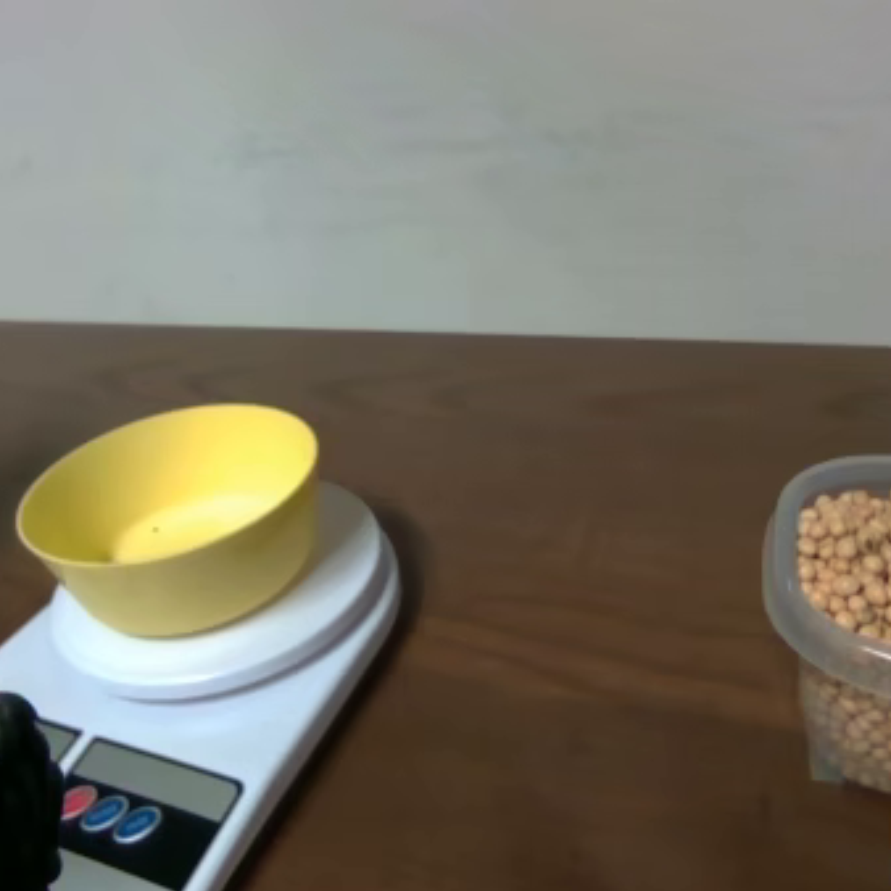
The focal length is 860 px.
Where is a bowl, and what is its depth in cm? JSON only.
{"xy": [164, 523], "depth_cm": 37.9}
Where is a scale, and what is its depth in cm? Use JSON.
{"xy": [183, 720], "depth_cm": 30.8}
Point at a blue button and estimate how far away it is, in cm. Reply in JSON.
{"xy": [106, 813], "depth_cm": 27.9}
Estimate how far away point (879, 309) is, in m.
0.545
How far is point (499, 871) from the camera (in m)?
0.268
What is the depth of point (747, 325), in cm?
57.8
